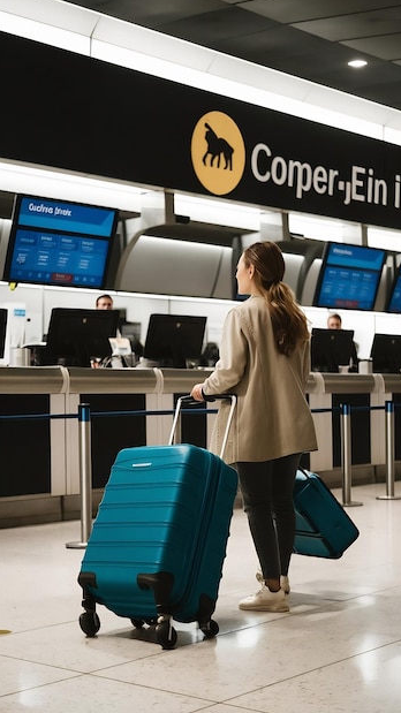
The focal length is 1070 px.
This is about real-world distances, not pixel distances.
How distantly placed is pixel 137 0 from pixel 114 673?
646cm

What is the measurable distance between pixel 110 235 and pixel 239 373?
547cm

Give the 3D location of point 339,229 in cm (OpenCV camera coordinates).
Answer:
(182, -166, 1406)

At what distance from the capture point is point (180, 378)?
8266 mm

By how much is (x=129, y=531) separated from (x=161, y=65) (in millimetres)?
7279

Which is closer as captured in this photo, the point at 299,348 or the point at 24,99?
the point at 299,348

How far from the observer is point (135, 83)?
9238 mm

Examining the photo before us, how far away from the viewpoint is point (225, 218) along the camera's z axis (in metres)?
12.4

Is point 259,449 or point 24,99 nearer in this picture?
point 259,449

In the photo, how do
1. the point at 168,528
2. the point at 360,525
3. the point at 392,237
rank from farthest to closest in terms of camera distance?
the point at 392,237
the point at 360,525
the point at 168,528

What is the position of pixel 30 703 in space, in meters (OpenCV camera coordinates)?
(-0.48, 0.98, 3.03)

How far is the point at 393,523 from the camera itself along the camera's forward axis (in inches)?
282

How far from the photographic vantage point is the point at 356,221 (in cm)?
1176

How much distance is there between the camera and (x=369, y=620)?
4146 millimetres

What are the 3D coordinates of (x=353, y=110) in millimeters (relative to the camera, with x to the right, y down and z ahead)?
(1752, -2830, 12285)

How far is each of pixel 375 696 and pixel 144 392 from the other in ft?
16.8

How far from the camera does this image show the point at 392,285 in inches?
504

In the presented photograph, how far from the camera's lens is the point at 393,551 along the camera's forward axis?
5.96m

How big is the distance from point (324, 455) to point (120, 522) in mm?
5797

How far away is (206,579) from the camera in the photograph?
3.77m

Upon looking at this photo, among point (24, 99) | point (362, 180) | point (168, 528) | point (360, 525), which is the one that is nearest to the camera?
point (168, 528)

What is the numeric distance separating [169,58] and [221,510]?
7.21m
